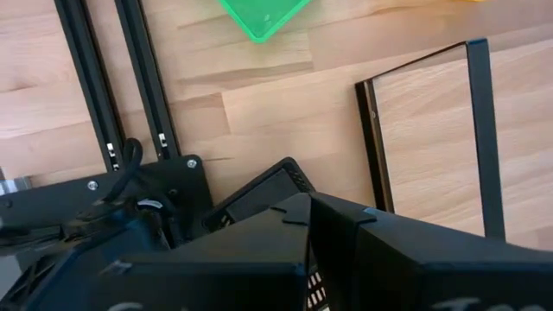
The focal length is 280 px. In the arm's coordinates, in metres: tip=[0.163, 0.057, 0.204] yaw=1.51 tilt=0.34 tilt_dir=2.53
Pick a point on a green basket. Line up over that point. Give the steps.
Green basket: pixel (262, 15)
Spot straight below the gripper: (253, 163)
Offset right in the image ≈ 0.007 m
Offset up in the image ≈ 0.154 m
Image right, in the arm's axes = (cos(yaw), sin(yaw)) = (cos(1.51), sin(1.51)) = (0.061, 0.998)
Image up, in the arm's axes = (-sin(yaw), cos(yaw)) = (-0.998, 0.061)
Move = offset right × image right + offset up × image up = 0.007 × (0.061, 0.998) + 0.154 × (-0.998, 0.061) = (-0.153, 0.016) m
Target = tip + move = (0.163, 0.057) + (-0.153, 0.016) = (0.010, 0.073) m
Length of the move = √((-0.153)² + 0.016²) = 0.154 m
Lined up to begin with (within 0.02 m)? 0.154 ≥ 0.02, so no
